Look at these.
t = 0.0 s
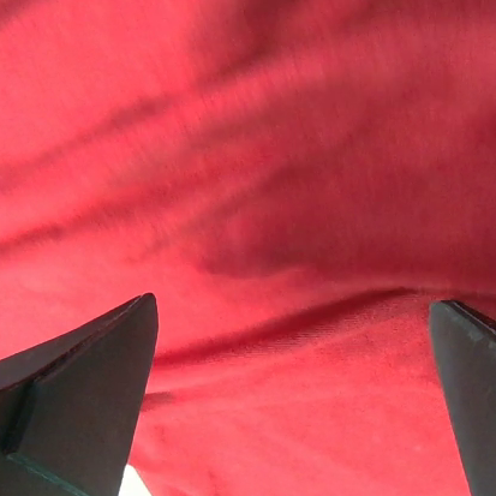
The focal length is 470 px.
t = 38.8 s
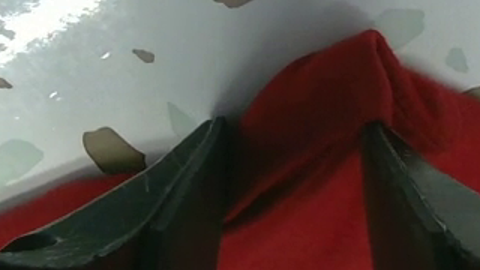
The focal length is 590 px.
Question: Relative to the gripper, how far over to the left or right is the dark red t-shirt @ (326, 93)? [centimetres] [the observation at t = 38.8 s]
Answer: 0.8 centimeters right

